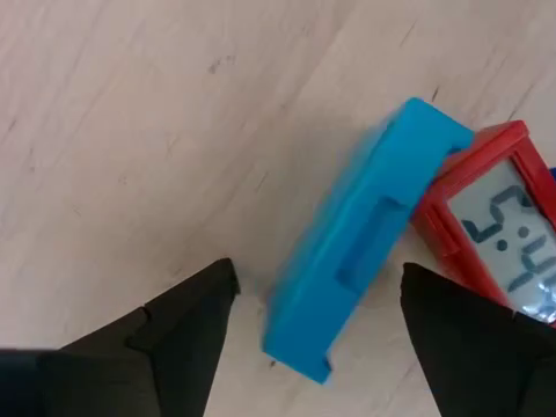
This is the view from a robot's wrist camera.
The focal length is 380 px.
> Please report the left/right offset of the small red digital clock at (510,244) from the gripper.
5.1 cm to the right
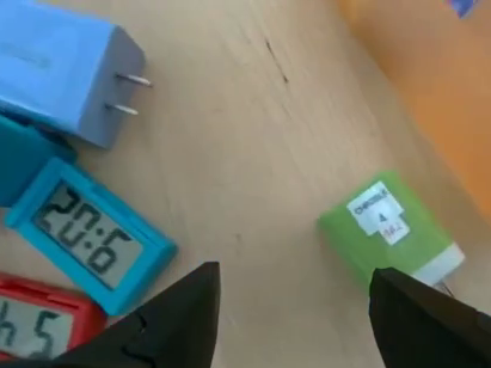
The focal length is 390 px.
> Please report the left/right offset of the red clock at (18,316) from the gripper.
10.5 cm to the left
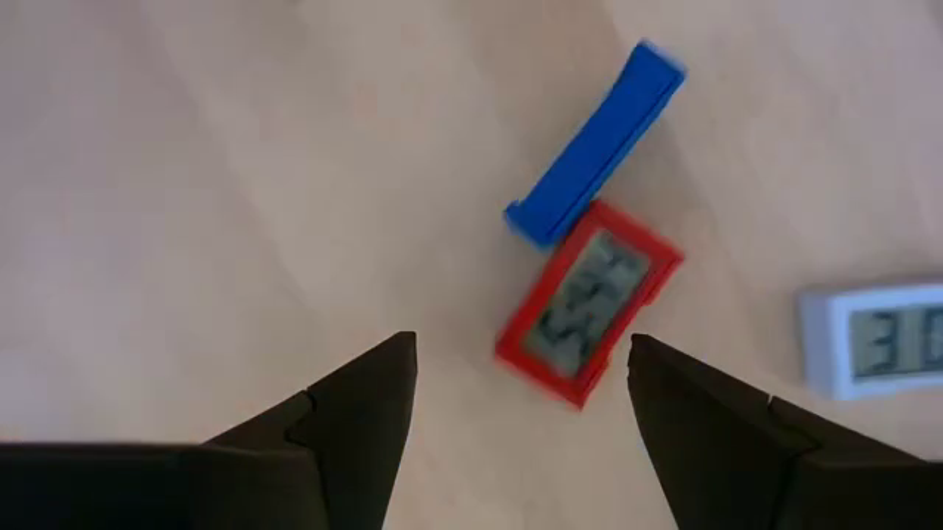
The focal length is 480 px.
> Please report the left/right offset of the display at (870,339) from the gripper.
11.8 cm to the right
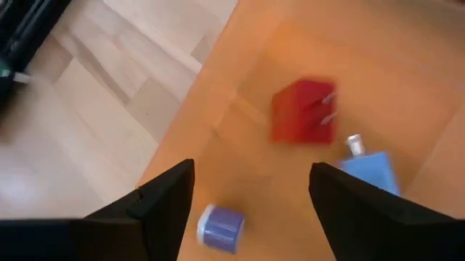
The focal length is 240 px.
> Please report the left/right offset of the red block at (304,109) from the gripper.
4.1 cm to the right
